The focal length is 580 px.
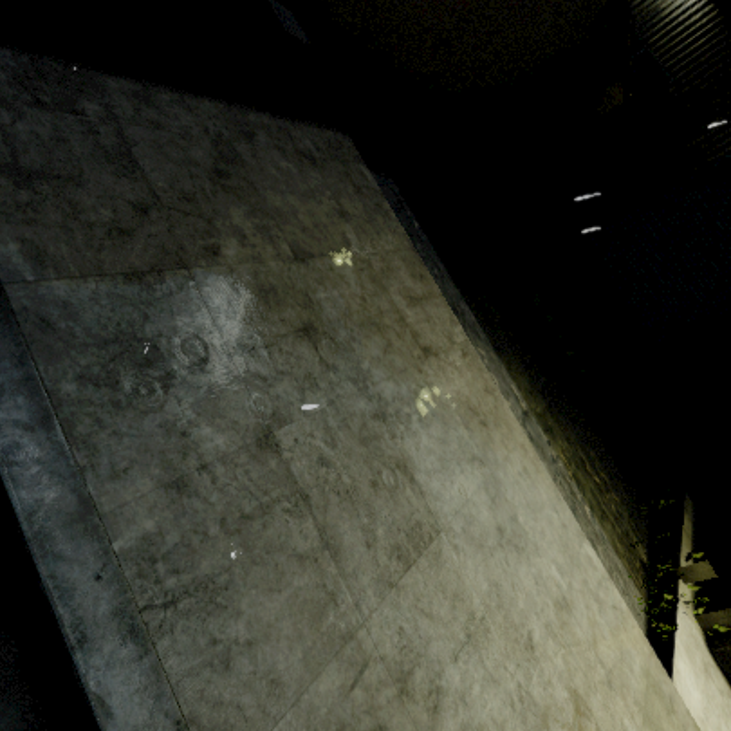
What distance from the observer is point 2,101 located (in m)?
3.23

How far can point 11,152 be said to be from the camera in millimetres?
3130

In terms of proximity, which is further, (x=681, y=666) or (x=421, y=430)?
(x=681, y=666)

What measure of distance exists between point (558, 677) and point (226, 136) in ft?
17.5

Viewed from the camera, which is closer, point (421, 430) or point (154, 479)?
point (154, 479)

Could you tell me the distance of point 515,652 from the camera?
4.75m

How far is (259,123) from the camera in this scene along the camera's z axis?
18.0 feet

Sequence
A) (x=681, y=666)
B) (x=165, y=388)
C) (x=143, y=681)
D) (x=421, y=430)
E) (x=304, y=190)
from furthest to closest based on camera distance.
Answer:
(x=681, y=666), (x=304, y=190), (x=421, y=430), (x=165, y=388), (x=143, y=681)

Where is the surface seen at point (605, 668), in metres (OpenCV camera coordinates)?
(2.13, 2.68, 5.73)

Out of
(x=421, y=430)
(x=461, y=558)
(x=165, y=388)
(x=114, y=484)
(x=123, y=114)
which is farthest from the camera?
(x=421, y=430)

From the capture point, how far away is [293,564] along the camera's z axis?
3459 mm

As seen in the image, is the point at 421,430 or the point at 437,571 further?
the point at 421,430

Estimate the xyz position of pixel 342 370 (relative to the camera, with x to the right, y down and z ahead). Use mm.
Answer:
(-210, 20, 4677)

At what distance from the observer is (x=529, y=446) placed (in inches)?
267

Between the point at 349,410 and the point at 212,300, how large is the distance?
4.48ft

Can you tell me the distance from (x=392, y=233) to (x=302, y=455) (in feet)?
11.8

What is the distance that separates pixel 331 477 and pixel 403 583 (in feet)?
2.82

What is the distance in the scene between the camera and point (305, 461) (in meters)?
3.91

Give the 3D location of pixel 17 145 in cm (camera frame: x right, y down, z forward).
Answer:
(-208, -131, 318)

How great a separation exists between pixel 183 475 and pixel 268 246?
2207 mm

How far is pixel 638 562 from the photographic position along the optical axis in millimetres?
9686

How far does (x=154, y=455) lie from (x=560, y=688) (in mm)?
3864

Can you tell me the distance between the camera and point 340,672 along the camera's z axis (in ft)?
11.1
